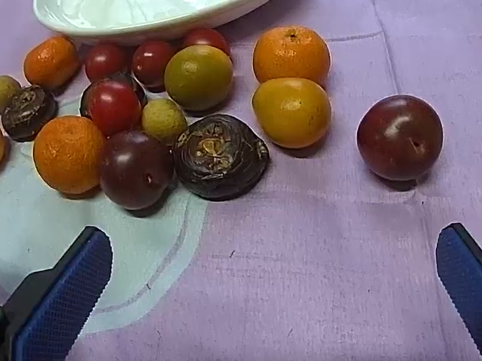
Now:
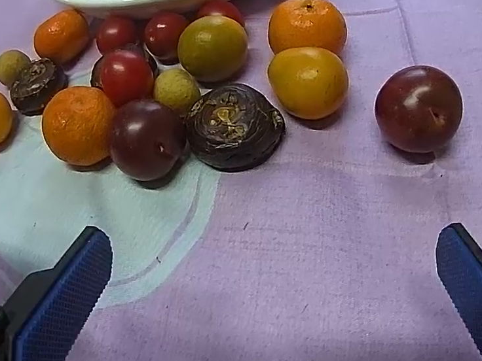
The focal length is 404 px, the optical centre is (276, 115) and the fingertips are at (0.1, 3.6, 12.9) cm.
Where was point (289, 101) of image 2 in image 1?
[273, 131]
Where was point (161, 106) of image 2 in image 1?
[148, 137]
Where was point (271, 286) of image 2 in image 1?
[257, 312]
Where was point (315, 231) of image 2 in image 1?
[299, 259]
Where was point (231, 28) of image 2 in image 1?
[216, 58]
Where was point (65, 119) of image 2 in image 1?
[56, 149]
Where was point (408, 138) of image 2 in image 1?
[389, 167]
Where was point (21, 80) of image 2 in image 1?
[12, 106]
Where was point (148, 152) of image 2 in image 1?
[136, 182]
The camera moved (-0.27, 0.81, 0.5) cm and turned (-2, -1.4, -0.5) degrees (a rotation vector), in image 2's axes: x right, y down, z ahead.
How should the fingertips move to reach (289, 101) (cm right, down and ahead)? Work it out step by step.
Same point in image 1: (273, 131)
Lens distortion: small
Without the rotation = (273, 131) rotated by (2, 1.4, 0.5) degrees = (283, 117)
Shift in y = 117 - 101 = 16 px
Pixels from centre = 117 - 115 = 2 px
Depth = (focal length · move down - pixels from centre · move ahead) / shift = (404 · 0.81 - 2 · 0.5) / 16 = (327.24 - 1) / 16 = 326.24 / 16 = 20.4 cm
Right of the camera = (x - centre x) · depth / focal length = (289 - 276) · 20.4 / 404 = 0.7 cm
Down from the camera = (y - centre y) · depth / focal length = (101 - 115) · 20.4 / 404 = -0.7 cm
Offset = (right, down, depth) - fingertips = (0.7, -0.7, 20.4) - (0.1, 3.6, 12.9) = (0.6, -4.3, 7.5) cm
Between the fingers? no
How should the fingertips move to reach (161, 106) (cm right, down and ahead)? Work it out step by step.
Same point in image 1: (148, 137)
Lens distortion: too large to triangulate
Depth ≈ 18.4 cm
Right of the camera ≈ -5.4 cm
Down from the camera ≈ -0.4 cm
Offset = (right, down, depth) - fingertips = (-5.4, -0.4, 18.4) - (0.1, 3.6, 12.9) = (-5.5, -4.0, 5.5) cm
Between the fingers? no
